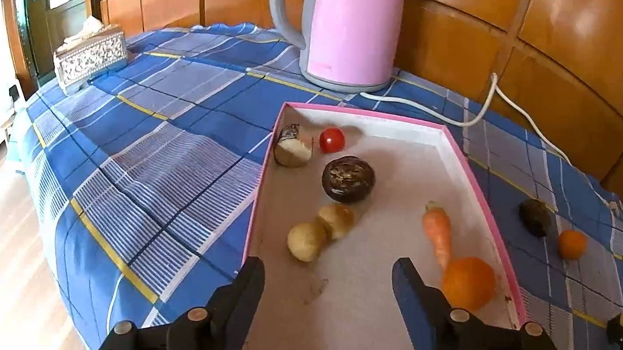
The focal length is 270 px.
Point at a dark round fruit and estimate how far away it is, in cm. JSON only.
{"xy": [348, 178], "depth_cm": 20.8}
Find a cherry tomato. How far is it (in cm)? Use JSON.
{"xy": [332, 139], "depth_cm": 24.8}
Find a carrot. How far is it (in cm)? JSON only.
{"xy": [438, 232], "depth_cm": 19.3}
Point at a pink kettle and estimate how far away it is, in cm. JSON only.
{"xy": [351, 10], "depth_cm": 27.9}
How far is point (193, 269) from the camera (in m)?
0.160
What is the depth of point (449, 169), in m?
0.262
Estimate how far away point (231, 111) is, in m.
0.300
